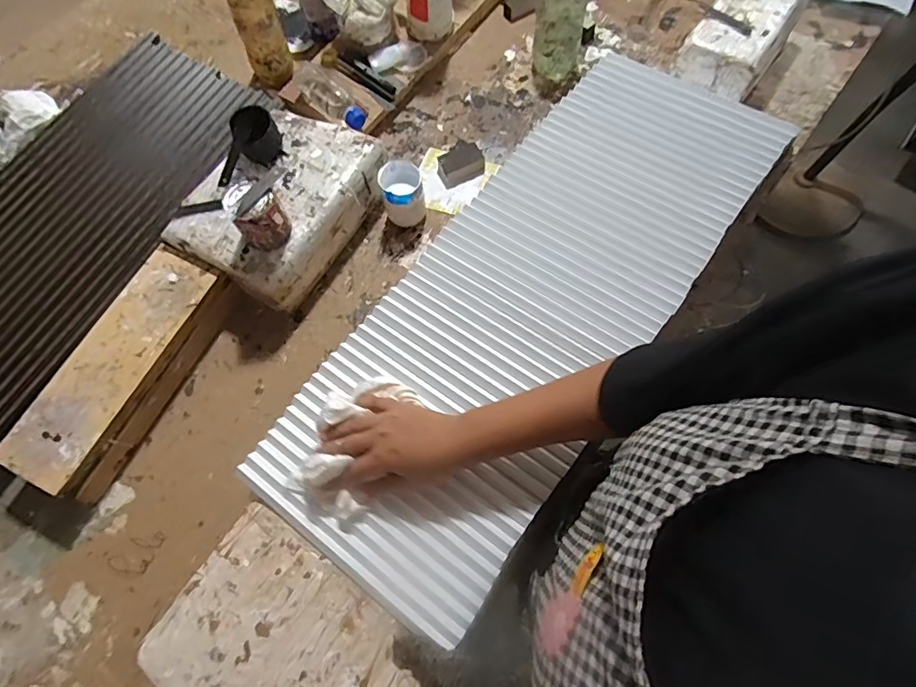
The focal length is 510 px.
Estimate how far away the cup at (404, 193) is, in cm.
77.1
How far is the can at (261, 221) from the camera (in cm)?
65.6
